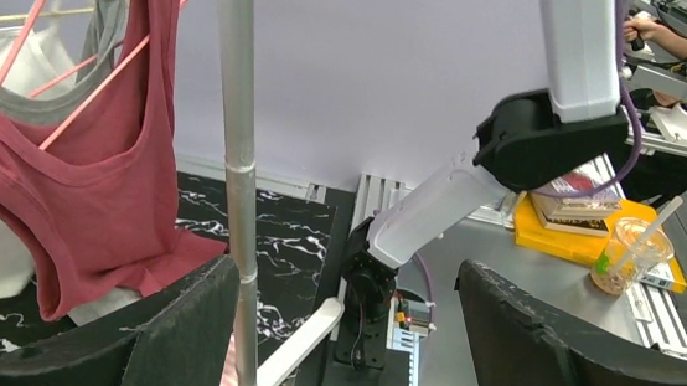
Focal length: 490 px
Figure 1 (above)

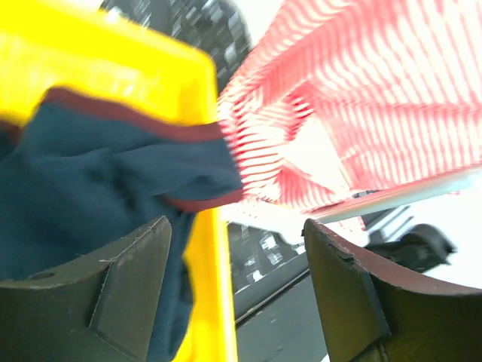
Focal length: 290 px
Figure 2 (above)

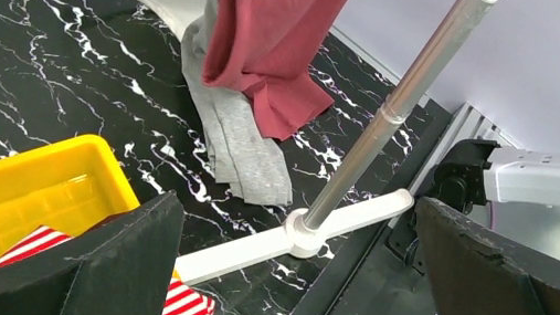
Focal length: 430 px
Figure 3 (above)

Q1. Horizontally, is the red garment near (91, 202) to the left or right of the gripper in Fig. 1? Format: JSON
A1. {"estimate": "left"}

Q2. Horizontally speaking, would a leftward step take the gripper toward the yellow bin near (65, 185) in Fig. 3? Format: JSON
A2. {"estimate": true}

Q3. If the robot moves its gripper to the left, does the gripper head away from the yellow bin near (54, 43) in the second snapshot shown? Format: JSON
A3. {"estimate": false}

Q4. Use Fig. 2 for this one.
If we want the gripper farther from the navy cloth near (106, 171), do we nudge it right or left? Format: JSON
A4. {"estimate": "right"}

